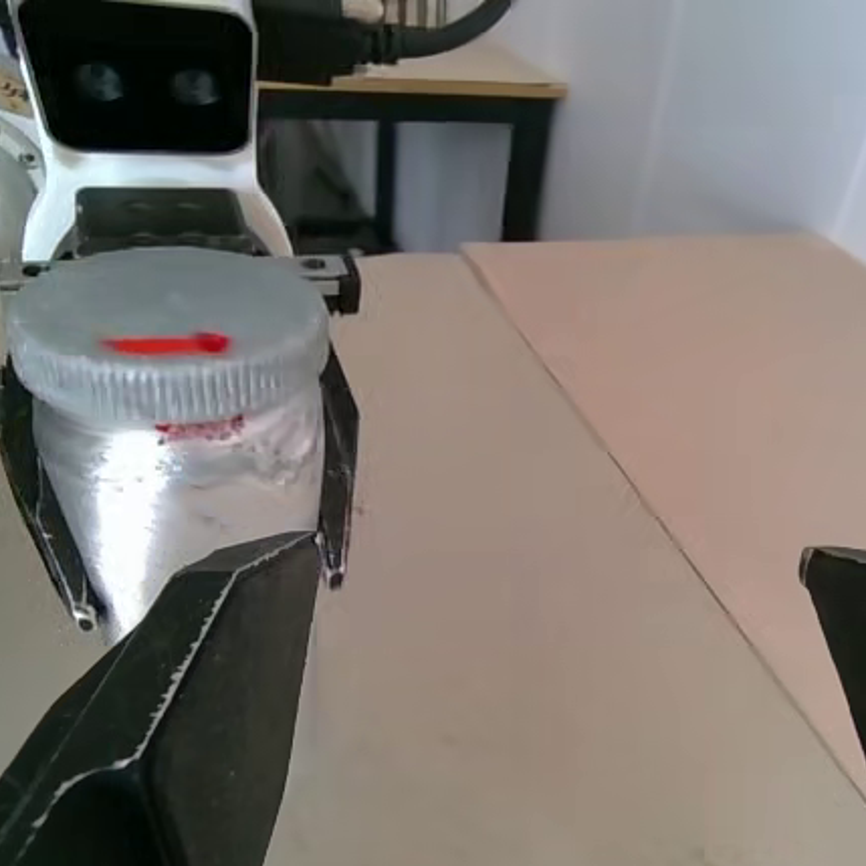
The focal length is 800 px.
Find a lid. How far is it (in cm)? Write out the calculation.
Position in the image: (136, 334)
Opposite edges: (9, 336), (328, 336)
Size in the image = 328 - 9 = 319 px
True size ≈ 4.7 cm
Distance = focal length × true size / size in the image = 800 × 4.7 / 319 = 11.8 cm
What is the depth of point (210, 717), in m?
0.067
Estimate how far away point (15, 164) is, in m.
0.213
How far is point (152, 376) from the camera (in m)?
0.111
